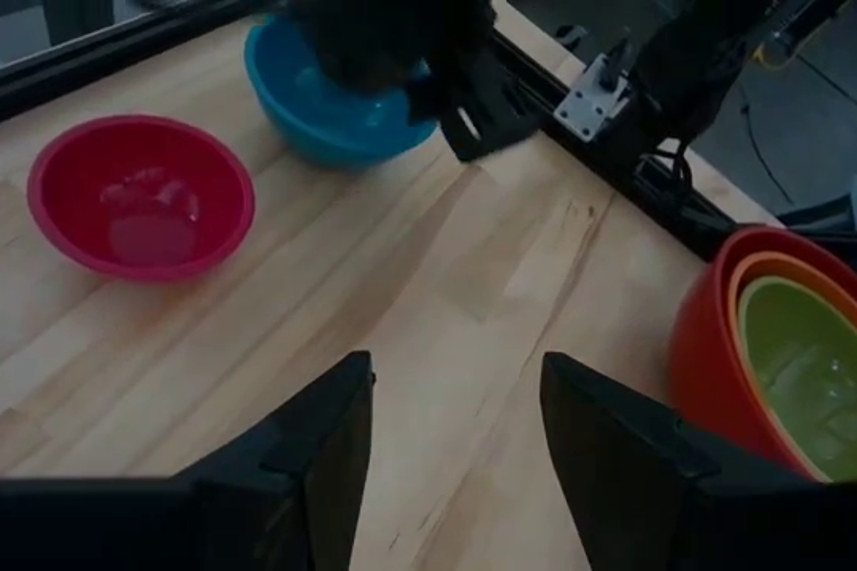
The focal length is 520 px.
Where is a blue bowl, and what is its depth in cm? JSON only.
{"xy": [348, 129], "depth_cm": 39.5}
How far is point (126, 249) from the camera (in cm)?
32.2
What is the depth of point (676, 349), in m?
0.408
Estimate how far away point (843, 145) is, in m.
3.211
